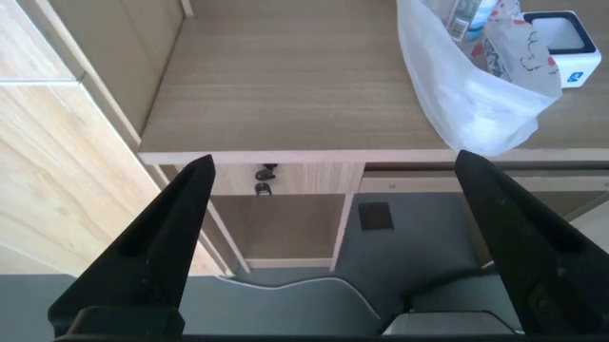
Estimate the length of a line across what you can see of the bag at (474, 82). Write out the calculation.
Physical size ≈ 18.9 cm
Edge pixels: (407, 69), (557, 98)
Size in the image = sqrt((557 - 407)^2 + (98 - 69)^2) = 153 px
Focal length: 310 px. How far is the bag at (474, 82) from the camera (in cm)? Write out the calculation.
Distance from the camera = focal length * physical size / size in the image = 310 * 18.9 / 153 = 38.3 cm
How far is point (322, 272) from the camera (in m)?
1.045
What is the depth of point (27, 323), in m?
1.017
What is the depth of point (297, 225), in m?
0.998
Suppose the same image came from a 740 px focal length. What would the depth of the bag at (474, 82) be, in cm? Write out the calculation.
Distance from the camera = focal length * physical size / size in the image = 740 * 18.9 / 153 = 91.4 cm
